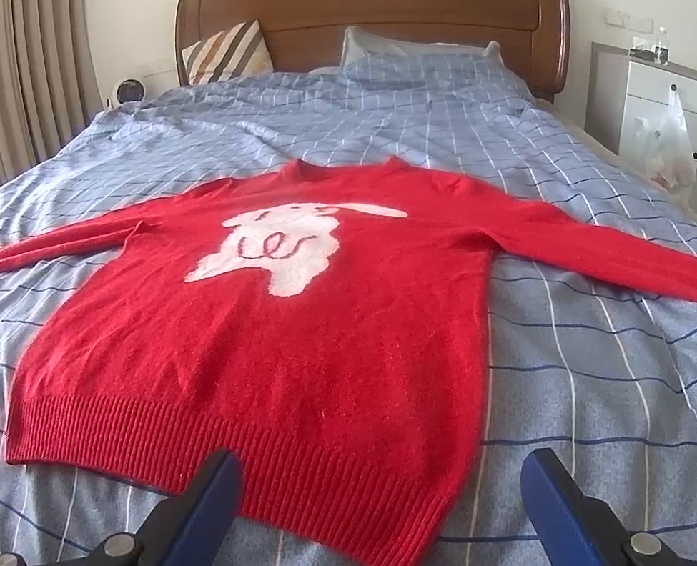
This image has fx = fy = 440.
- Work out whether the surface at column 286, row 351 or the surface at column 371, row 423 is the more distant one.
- The surface at column 286, row 351, it's more distant.
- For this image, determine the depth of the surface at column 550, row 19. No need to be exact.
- That's 154 cm.
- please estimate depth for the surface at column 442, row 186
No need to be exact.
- 51 cm.
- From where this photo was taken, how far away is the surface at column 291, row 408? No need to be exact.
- It's about 23 cm away.
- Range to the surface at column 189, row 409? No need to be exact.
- Approximately 23 cm.
